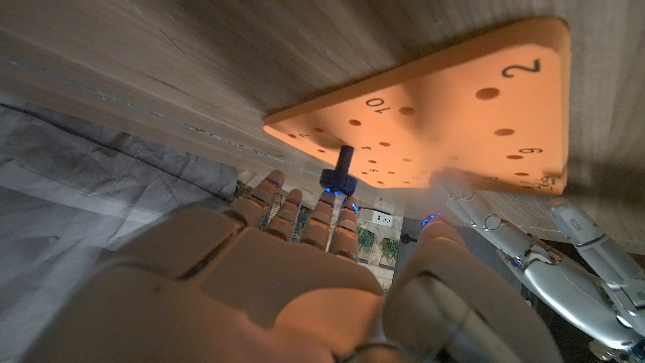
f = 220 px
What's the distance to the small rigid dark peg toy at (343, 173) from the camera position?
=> ~18.7 centimetres
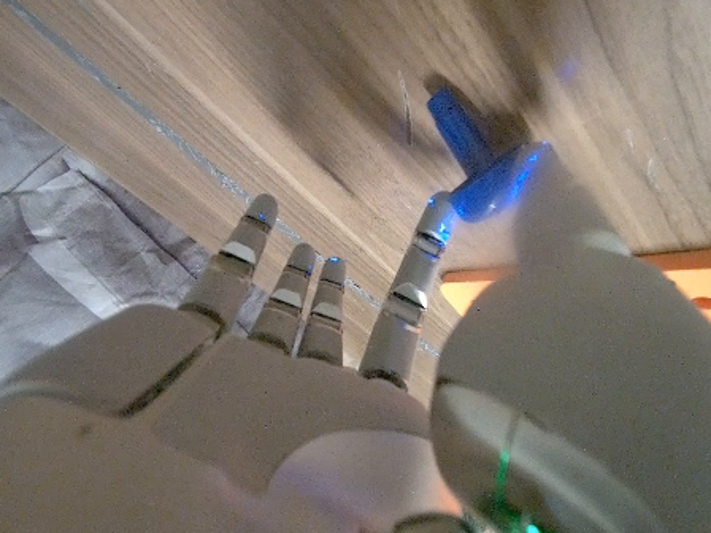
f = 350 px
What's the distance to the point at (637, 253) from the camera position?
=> ~16.9 centimetres
